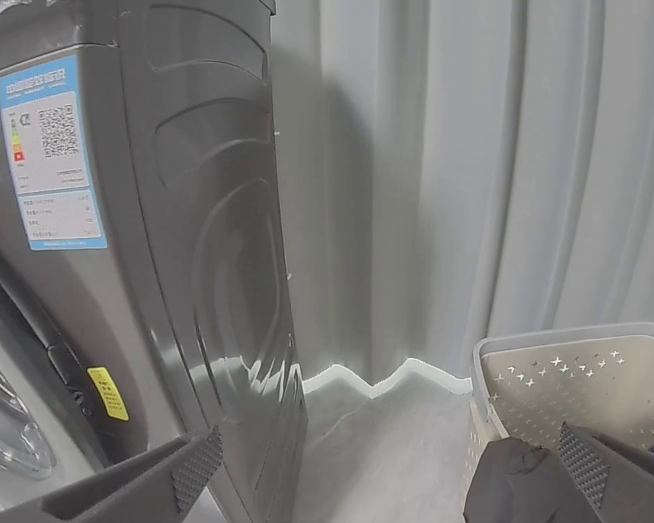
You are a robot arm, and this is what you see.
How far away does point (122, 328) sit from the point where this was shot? It's about 22.6 cm away.
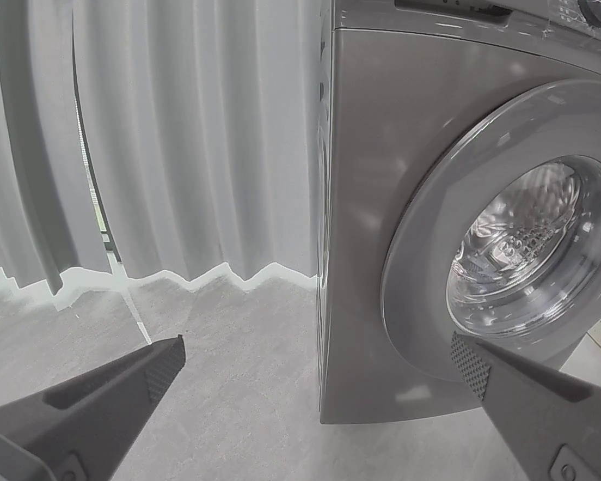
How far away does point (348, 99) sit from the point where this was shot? It's about 23.8 cm away.
